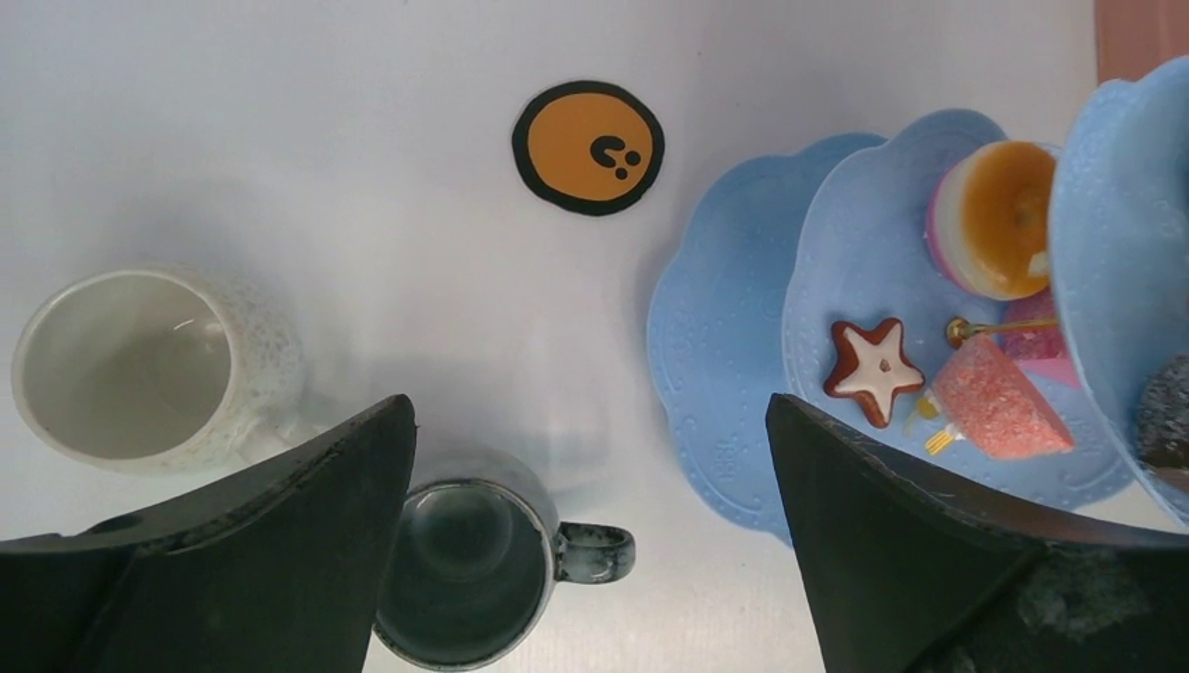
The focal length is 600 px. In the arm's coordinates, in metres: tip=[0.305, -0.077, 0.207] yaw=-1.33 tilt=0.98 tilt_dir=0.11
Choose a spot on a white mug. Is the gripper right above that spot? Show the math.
White mug: pixel (159, 368)
Spot straight below the gripper: (526, 399)
Error right in the picture ~ -0.183 m
Error up in the picture ~ 0.017 m
Picture right, in the arm's axes = (cos(yaw), sin(yaw)) = (cos(-1.33), sin(-1.33)) = (0.238, -0.971)
Picture up, in the arm's axes = (-sin(yaw), cos(yaw)) = (0.971, 0.238)
Move = error right * picture right + error up * picture up = -0.183 * (0.238, -0.971) + 0.017 * (0.971, 0.238) = (-0.027, 0.182) m
Target = tip + move = (0.305, -0.077) + (-0.027, 0.182) = (0.278, 0.105) m
Length of the move = sqrt((-0.027)**2 + 0.182**2) = 0.184 m
Lined up (within 0.02 m)? 0.184 >= 0.02, so no
